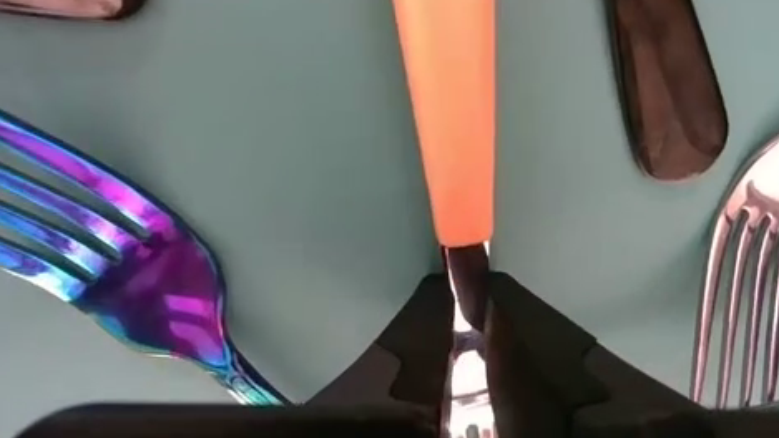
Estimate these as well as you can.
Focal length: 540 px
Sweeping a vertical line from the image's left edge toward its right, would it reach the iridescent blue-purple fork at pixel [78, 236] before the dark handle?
yes

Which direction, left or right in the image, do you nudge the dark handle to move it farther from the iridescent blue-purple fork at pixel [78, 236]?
right

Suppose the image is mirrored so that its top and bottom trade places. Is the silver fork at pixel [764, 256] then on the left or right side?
right

